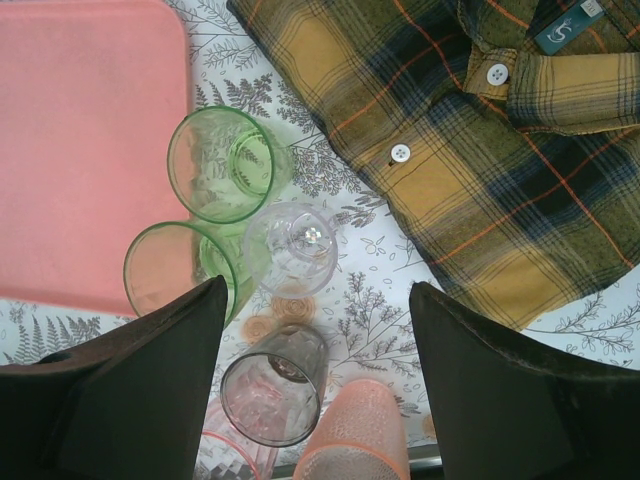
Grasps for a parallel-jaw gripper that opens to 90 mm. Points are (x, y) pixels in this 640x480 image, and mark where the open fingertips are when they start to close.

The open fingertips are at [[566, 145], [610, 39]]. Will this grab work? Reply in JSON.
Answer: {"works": false, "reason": "slips"}

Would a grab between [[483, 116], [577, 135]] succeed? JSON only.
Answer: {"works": false, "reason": "slips"}

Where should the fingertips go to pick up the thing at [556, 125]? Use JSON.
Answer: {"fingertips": [[520, 174], [553, 74]]}

